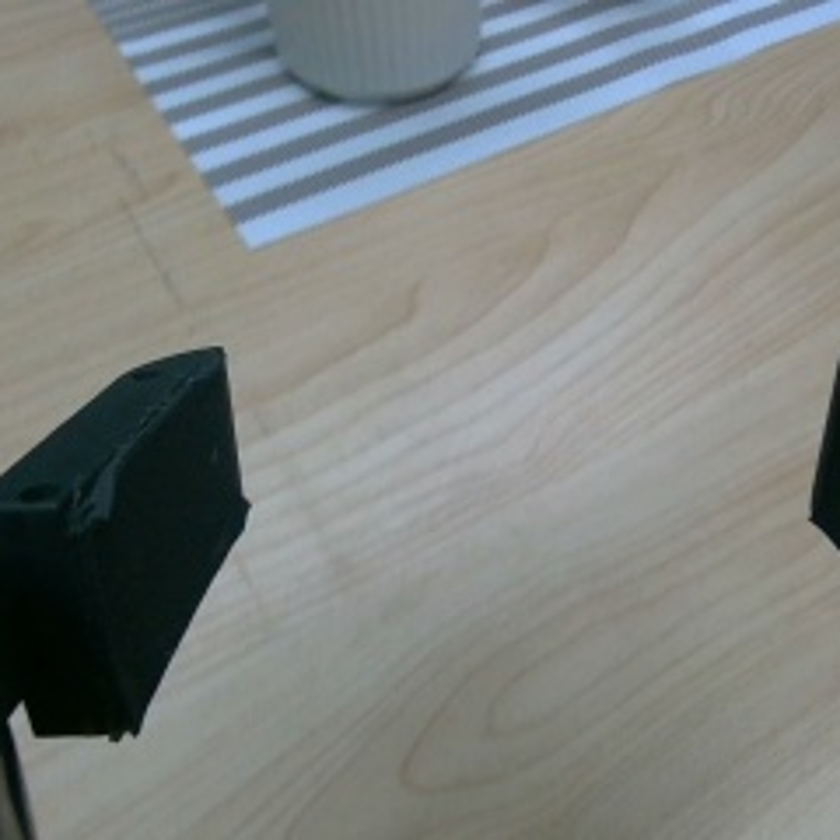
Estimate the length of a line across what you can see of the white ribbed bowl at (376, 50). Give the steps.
Real size ≈ 7.9 cm
Edge pixels: (278, 50), (477, 50)
Apparent size = 477 - 278 = 199 px
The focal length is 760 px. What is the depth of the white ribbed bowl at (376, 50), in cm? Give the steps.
Depth = focal length · real size / apparent size = 760 · 7.9 / 199 = 30.2 cm
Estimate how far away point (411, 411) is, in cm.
22.1
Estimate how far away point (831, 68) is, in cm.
32.4
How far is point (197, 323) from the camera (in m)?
0.240
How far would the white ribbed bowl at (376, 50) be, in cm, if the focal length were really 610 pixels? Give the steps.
Depth = focal length · real size / apparent size = 610 · 7.9 / 199 = 24.2 cm
